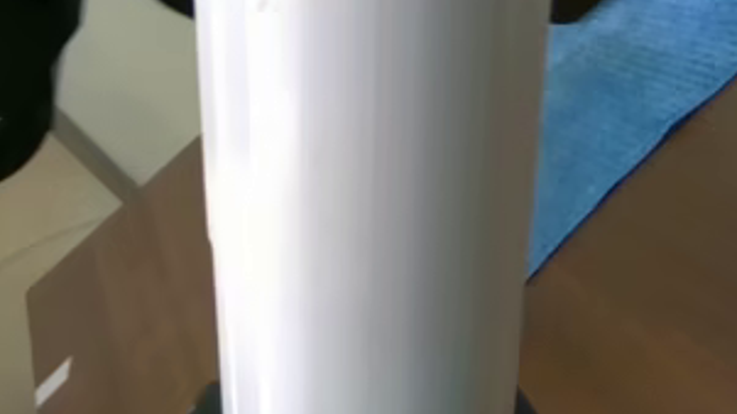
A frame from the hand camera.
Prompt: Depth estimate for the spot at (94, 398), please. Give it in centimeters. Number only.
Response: 59.9

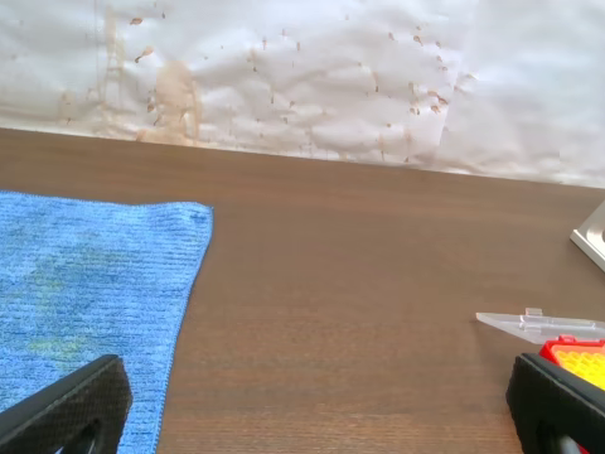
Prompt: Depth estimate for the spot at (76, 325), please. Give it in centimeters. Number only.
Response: 29.8

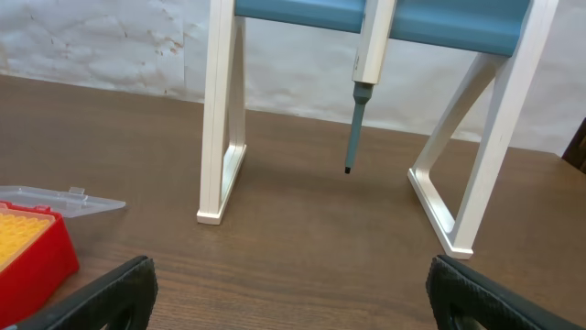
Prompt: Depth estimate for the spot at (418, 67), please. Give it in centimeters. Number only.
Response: 56.1

